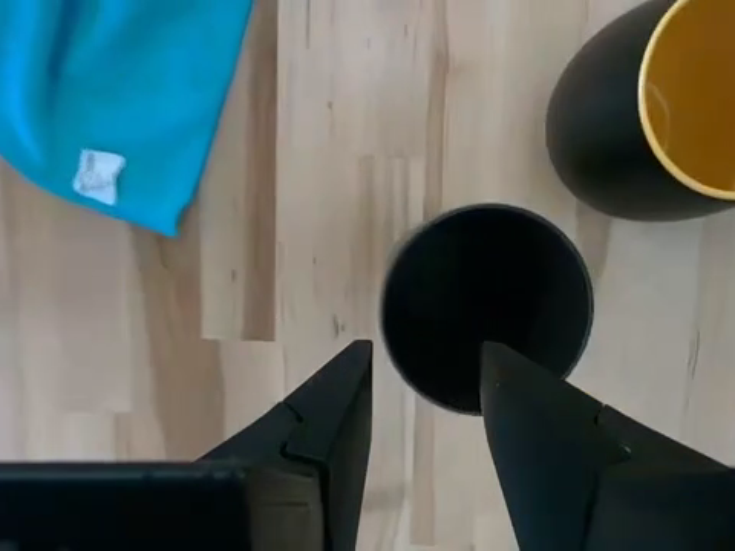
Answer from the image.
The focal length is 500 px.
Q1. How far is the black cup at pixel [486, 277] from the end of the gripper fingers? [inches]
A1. 5.0 inches

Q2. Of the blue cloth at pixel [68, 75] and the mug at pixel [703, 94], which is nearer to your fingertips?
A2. The mug

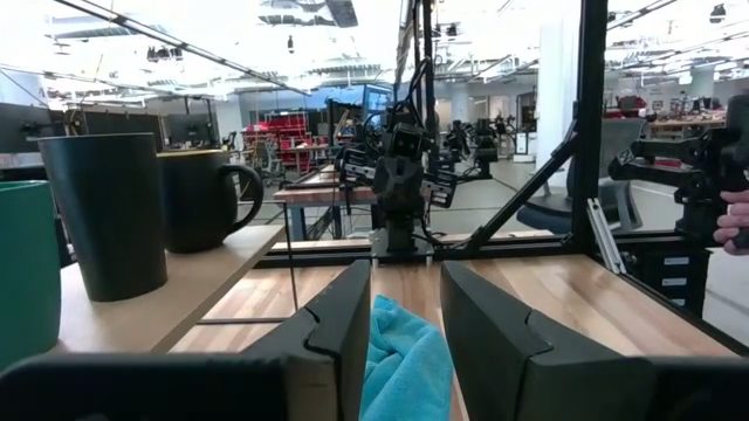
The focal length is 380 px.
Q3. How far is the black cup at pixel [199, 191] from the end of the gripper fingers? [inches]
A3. 14.1 inches

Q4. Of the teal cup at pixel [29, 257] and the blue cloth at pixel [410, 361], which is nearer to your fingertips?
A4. The teal cup

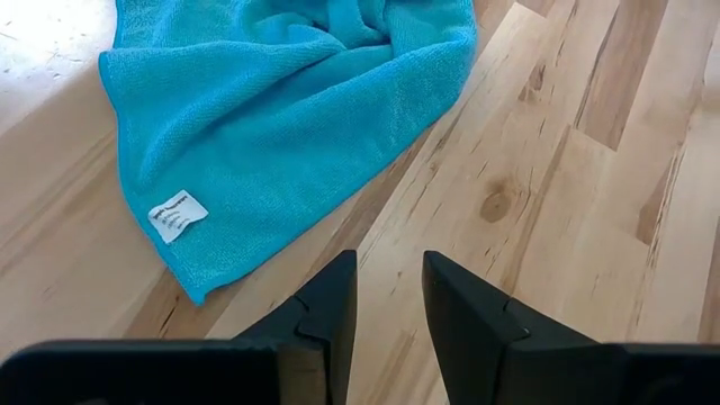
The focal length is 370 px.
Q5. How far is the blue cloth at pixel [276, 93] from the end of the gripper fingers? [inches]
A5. 7.1 inches

